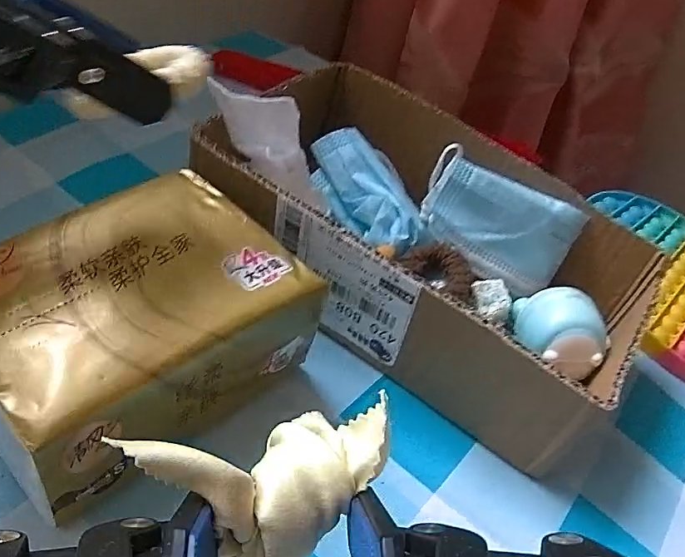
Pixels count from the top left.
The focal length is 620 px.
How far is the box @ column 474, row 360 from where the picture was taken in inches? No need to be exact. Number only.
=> 10
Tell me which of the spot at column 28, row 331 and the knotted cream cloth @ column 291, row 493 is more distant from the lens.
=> spot at column 28, row 331
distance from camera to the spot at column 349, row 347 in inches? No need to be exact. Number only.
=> 12
